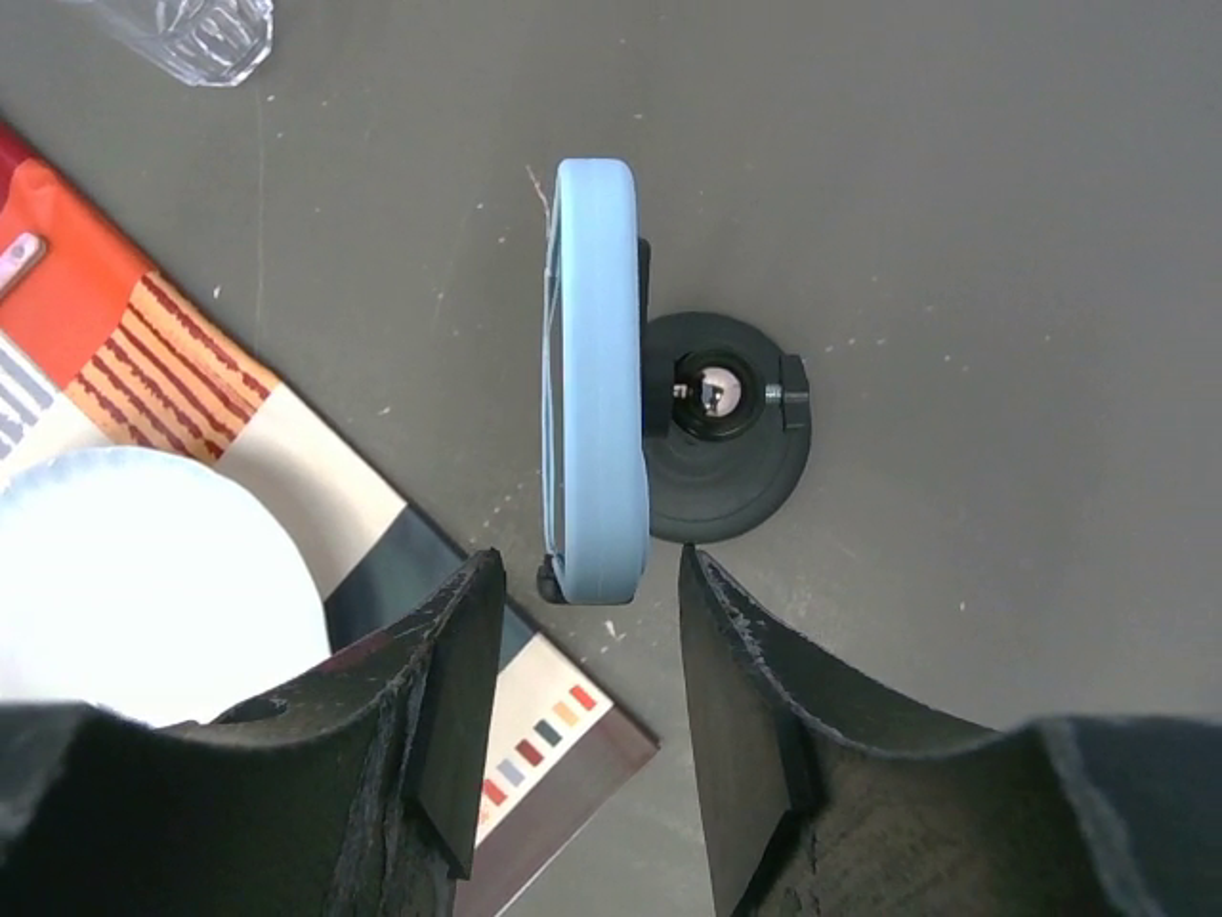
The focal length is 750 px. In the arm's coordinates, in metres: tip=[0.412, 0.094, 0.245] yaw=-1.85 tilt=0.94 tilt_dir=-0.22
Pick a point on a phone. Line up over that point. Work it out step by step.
Phone: at (27, 249)
Going straight down, the gripper lands at: (592, 566)
Gap right in the picture ≈ -0.321 m
Gap up in the picture ≈ 0.148 m
Picture right, in the arm's axes = (cos(yaw), sin(yaw)) = (cos(-1.85), sin(-1.85)) = (-0.276, -0.961)
Picture up, in the arm's axes = (-sin(yaw), cos(yaw)) = (0.961, -0.276)
Move = gap right * picture right + gap up * picture up = -0.321 * (-0.276, -0.961) + 0.148 * (0.961, -0.276) = (0.231, 0.268) m
New position = tip + move = (0.412, 0.094) + (0.231, 0.268) = (0.643, 0.362) m
Length of the move = sqrt(0.231^2 + 0.268^2) = 0.354 m
Lined up to begin with (within 0.02 m)? 0.354 >= 0.02, so no
